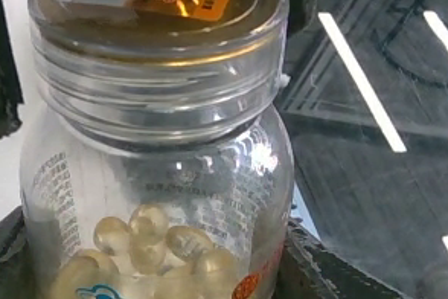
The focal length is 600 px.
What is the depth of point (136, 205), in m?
0.093
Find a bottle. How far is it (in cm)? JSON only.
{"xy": [159, 154], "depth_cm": 8.9}
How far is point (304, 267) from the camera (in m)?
0.102
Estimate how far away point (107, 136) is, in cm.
8.7
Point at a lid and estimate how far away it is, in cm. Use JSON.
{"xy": [159, 43], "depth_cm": 7.8}
